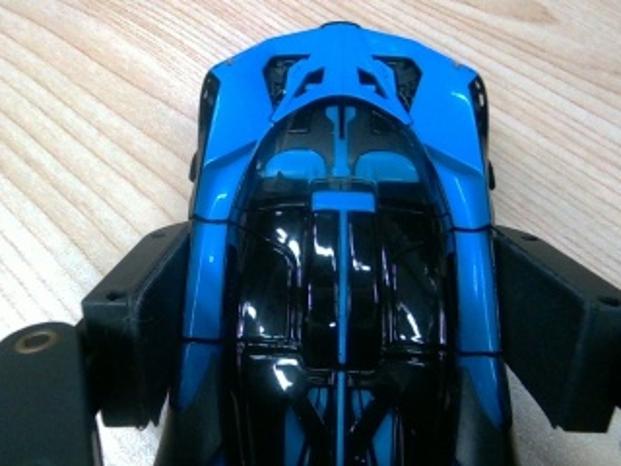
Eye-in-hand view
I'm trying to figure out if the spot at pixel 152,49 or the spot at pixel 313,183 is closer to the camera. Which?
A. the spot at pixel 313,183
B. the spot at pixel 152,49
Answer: A
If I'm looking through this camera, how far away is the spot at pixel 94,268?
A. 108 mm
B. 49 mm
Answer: A
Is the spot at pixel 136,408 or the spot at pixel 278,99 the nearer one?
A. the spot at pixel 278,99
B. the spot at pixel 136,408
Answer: B
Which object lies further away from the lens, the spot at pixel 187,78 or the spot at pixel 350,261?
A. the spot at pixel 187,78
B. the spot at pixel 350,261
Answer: A
